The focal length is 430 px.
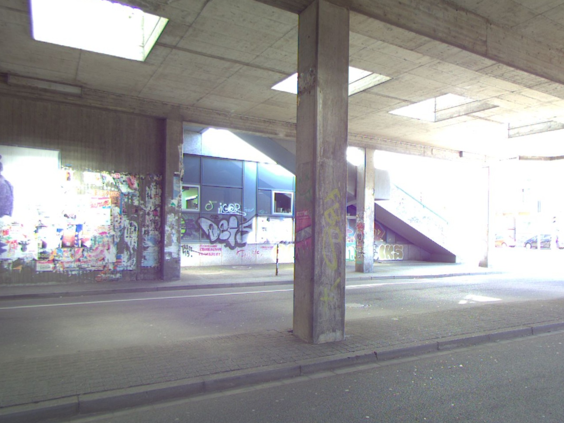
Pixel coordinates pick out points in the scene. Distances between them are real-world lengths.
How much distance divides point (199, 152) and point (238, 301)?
9.06 meters

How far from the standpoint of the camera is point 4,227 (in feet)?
36.0

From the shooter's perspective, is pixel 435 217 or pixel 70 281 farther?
pixel 435 217

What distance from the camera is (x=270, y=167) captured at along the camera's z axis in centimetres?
1808

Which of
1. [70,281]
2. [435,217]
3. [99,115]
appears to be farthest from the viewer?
[435,217]

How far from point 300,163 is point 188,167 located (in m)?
11.8

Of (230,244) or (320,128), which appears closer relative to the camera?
(320,128)

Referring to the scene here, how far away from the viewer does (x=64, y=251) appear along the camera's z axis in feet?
37.8

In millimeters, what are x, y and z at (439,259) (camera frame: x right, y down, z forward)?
(7607, 2215, 20265)

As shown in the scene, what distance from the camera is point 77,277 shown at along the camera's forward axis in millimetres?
11665

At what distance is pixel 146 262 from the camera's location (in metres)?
12.5

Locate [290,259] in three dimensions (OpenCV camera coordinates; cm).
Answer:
(12, 60, 557)

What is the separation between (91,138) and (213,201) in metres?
5.80

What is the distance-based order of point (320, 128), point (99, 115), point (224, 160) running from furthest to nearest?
point (224, 160) > point (99, 115) > point (320, 128)

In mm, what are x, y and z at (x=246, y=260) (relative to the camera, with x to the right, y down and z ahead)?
(-1417, 1917, 17598)

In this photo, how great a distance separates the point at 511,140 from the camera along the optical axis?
1601 centimetres

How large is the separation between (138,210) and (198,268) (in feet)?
11.4

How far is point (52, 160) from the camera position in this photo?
11.5 meters

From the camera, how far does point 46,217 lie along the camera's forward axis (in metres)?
11.4

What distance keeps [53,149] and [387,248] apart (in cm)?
1484

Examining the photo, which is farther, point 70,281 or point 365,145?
point 365,145

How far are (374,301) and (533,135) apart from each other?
1070cm

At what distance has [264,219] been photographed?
17923 millimetres
